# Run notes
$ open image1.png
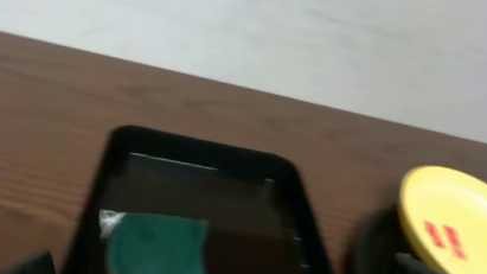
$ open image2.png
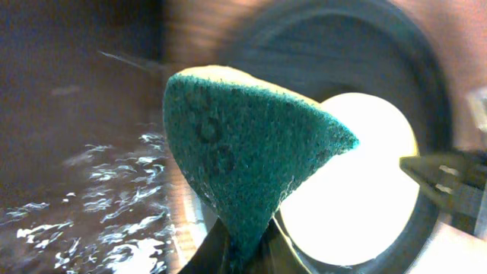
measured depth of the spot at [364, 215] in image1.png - 43.1 cm
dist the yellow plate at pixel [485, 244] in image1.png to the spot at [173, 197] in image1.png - 33.3 cm
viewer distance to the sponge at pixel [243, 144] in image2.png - 7.2 cm
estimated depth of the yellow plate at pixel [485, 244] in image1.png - 42.0 cm
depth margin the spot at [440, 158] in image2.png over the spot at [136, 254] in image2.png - 4.4 cm
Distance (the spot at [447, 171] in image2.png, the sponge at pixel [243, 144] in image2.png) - 26.2 cm
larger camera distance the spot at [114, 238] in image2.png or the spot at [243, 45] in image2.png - the spot at [243, 45] in image2.png
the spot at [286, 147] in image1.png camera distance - 50.5 cm
